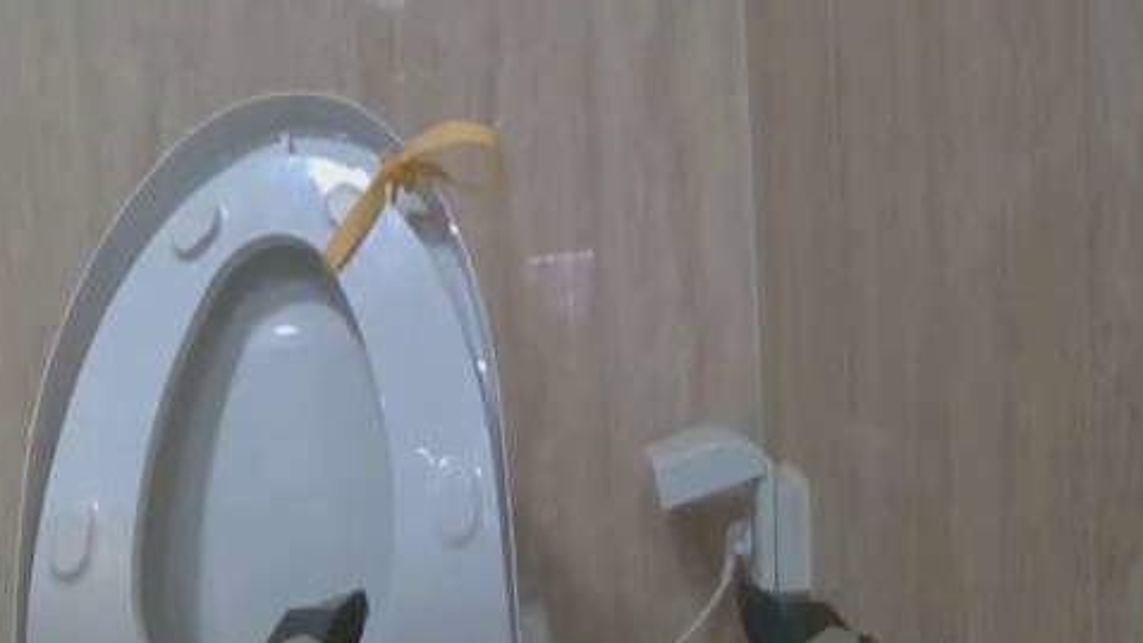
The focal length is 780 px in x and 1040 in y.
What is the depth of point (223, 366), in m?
0.669
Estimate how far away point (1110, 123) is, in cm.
39.0
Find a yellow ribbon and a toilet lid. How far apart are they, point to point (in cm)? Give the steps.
Yellow ribbon: pixel (410, 166), depth ≈ 65.4 cm
Toilet lid: pixel (266, 436), depth ≈ 67.1 cm
Offset in the image plane ≈ 21.3 cm
Depth offset = 67.1 − 65.4 = 1.7 cm
Total distance = √(offset in the image plane² + depth offset²) = √(21.3² + 1.7²) = 21.4 cm
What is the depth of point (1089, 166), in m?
0.404
